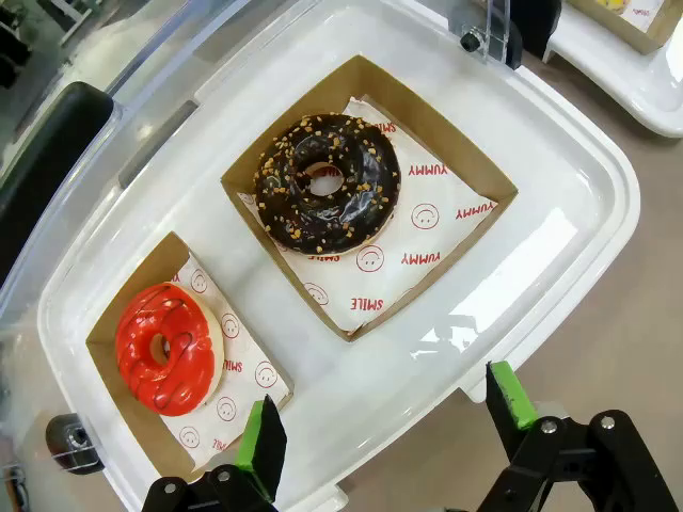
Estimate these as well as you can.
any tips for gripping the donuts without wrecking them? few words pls Grip lightly by the sides, avoid smearing the glaze
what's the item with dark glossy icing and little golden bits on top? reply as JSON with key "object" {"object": "donut"}
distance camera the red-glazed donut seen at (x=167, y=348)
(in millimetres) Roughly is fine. 244 mm.
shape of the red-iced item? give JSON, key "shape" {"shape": "ring"}
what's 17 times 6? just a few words It's 102
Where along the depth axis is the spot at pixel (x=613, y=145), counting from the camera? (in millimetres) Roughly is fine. 197 mm.
